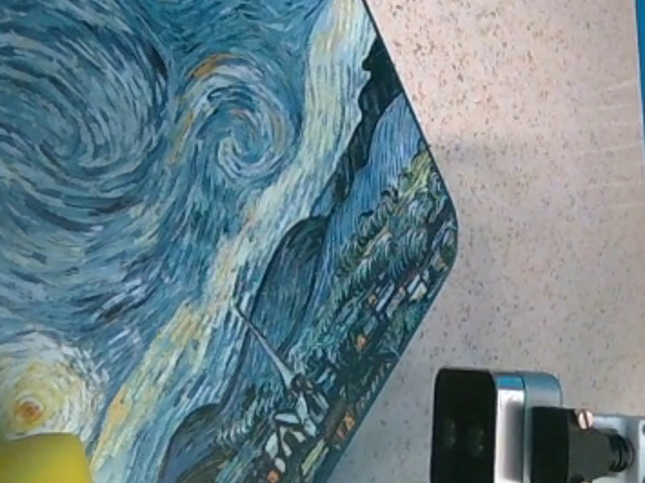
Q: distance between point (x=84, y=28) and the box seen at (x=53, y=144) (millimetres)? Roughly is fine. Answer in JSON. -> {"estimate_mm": 19}
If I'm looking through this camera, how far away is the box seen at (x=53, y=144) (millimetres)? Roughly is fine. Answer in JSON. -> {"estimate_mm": 105}
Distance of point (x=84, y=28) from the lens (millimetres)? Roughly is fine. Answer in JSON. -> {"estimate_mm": 109}
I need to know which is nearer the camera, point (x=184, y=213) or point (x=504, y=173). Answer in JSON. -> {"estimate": "point (x=184, y=213)"}
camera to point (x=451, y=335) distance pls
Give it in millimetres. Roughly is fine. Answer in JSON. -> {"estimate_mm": 329}
